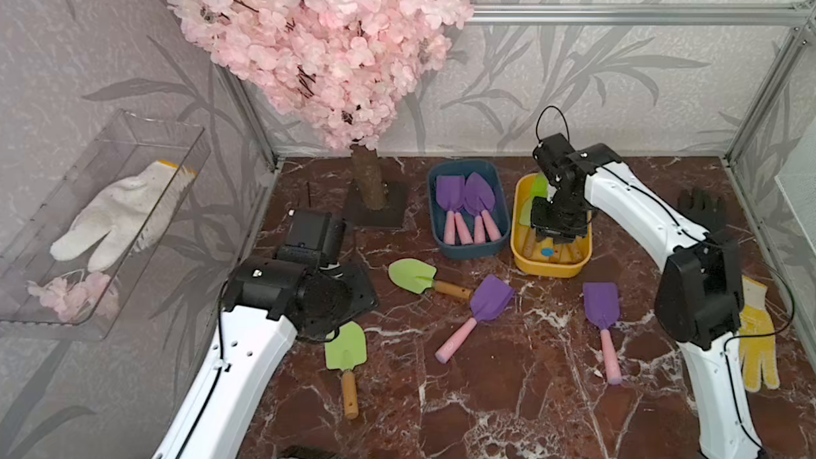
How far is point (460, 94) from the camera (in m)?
1.144
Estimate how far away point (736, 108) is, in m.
1.176
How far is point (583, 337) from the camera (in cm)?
92.8
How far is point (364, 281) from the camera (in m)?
0.667
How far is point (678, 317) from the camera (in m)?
0.592
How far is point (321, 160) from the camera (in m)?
1.241
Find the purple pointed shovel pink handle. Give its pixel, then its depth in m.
(479, 194), 1.135 m
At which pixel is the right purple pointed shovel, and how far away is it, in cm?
(475, 190), 113.5 cm
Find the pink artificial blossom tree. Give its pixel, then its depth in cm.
(334, 16), 64.9 cm
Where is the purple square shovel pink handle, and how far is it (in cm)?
(492, 299), 97.1 cm
